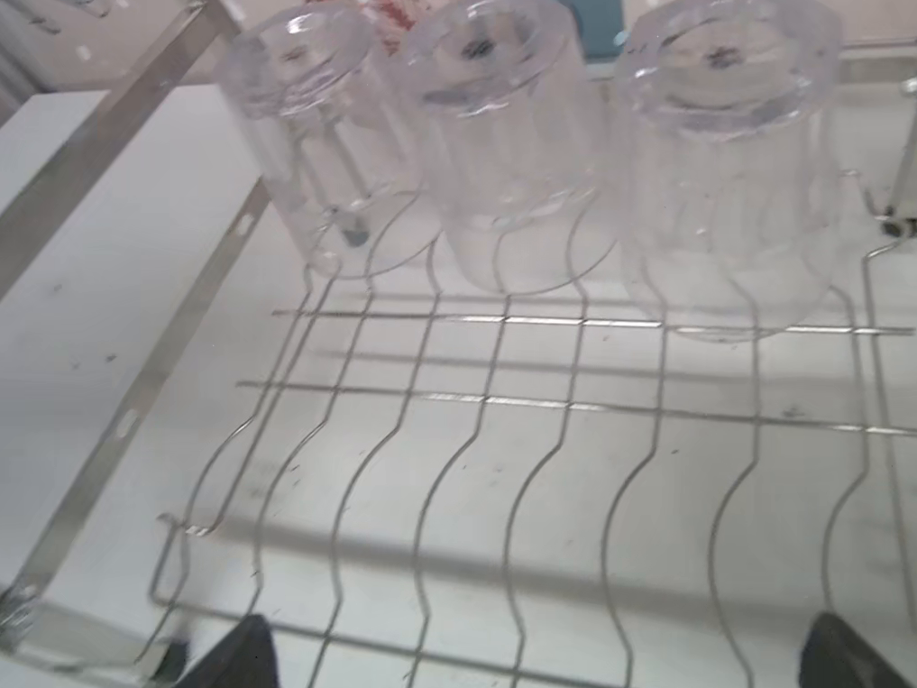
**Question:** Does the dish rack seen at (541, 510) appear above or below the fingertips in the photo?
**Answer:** above

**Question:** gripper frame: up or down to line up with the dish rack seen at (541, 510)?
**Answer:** down

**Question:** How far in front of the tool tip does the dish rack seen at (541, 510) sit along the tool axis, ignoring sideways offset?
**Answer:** 133 mm

